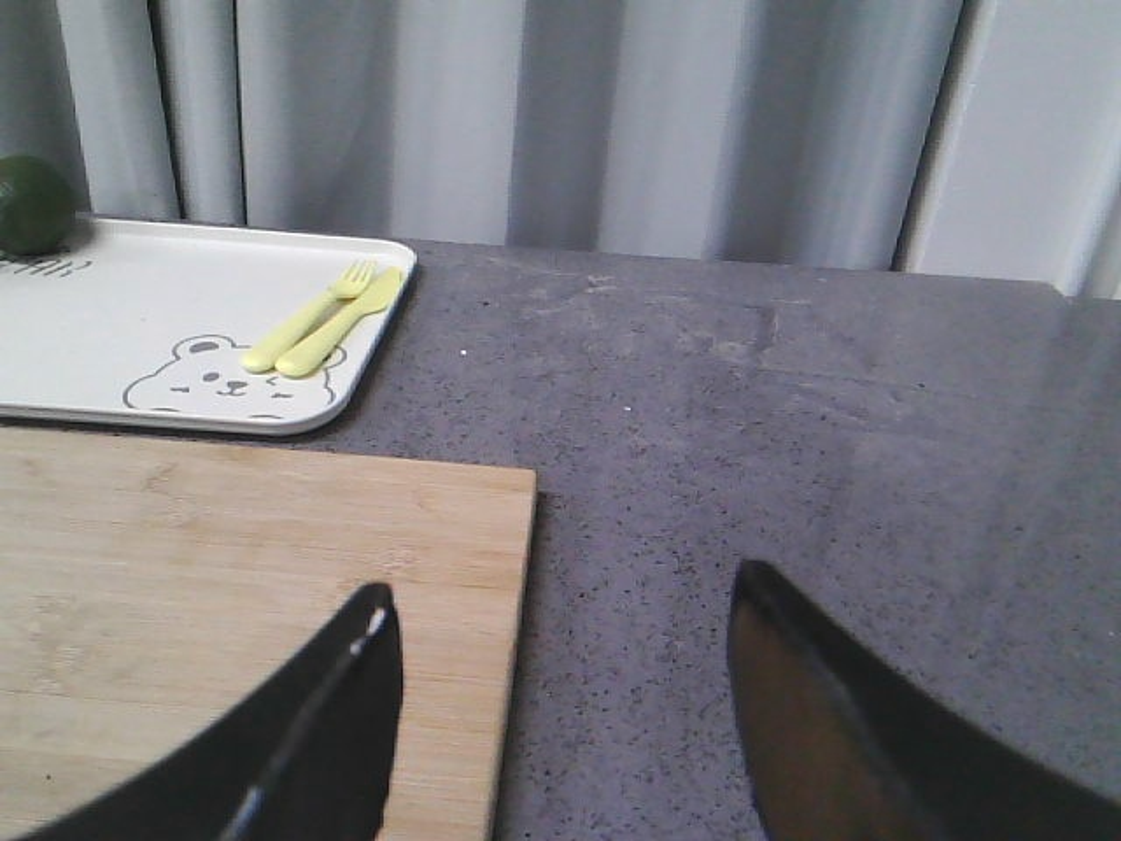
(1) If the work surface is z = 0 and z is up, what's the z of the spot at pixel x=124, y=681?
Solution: It's 0.017 meters up.
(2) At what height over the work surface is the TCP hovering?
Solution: The drop is 0.178 meters.
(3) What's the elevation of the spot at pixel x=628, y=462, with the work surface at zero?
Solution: It's 0.000 meters up.
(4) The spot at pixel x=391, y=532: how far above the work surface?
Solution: Its height is 0.017 meters.
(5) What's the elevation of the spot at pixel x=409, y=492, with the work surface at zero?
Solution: It's 0.018 meters up.
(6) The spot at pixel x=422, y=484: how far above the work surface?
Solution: It's 0.017 meters up.
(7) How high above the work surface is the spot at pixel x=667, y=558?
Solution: Its height is 0.000 meters.
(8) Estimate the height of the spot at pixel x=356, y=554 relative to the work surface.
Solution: Its height is 0.017 meters.
